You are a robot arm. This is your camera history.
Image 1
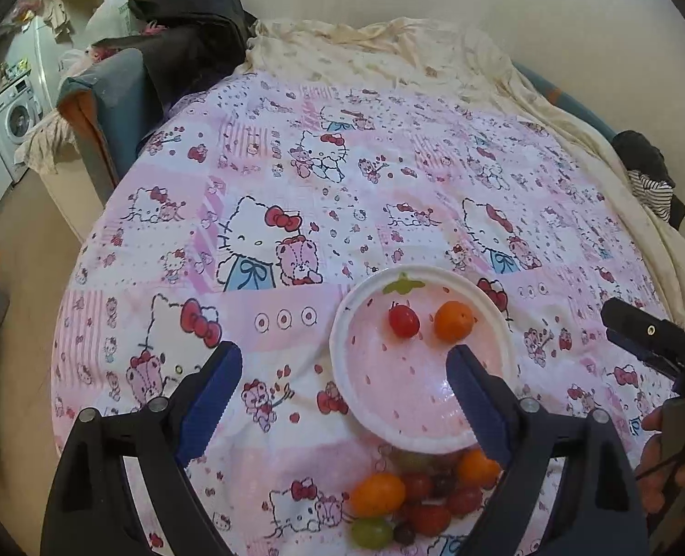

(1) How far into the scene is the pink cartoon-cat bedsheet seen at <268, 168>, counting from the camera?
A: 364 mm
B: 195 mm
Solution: A
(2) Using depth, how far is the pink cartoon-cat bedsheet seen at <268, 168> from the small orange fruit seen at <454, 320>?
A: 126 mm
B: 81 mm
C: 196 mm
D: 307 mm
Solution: D
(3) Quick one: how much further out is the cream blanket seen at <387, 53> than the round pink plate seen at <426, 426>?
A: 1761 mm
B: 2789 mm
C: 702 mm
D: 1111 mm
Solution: C
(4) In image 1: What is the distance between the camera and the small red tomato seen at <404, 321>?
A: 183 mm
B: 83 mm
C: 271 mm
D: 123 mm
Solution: C
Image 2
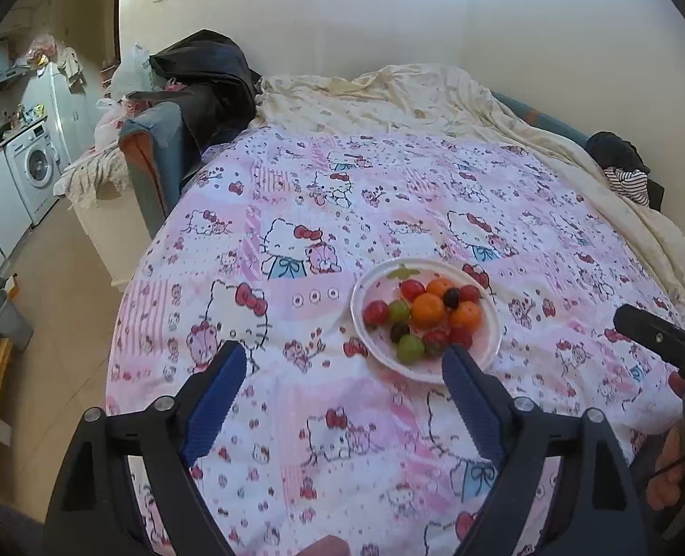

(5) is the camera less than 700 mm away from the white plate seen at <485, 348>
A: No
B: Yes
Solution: B
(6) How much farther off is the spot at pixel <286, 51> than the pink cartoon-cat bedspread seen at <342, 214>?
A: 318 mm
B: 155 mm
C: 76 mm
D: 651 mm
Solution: D
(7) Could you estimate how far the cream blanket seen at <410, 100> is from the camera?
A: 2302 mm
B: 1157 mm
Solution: B
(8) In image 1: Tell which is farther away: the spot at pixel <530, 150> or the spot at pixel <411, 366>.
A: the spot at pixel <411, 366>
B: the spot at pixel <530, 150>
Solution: B
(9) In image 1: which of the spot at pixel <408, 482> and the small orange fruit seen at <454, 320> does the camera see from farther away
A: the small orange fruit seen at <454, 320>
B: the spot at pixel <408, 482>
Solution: A
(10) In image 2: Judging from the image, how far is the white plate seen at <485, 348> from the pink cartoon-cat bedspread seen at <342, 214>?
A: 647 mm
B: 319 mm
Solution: B
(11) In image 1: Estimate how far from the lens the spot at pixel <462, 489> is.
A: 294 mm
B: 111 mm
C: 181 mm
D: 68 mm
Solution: C
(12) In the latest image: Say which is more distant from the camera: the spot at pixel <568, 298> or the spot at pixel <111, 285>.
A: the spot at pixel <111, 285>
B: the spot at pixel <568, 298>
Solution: A
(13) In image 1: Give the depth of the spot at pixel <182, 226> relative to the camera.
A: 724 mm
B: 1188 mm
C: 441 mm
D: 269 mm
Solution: D
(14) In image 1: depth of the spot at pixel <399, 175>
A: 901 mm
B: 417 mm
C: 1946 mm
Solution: B
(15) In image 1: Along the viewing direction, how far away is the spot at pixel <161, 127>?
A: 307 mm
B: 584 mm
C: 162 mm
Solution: A
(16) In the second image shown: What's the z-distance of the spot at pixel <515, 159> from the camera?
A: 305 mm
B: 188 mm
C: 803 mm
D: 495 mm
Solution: C
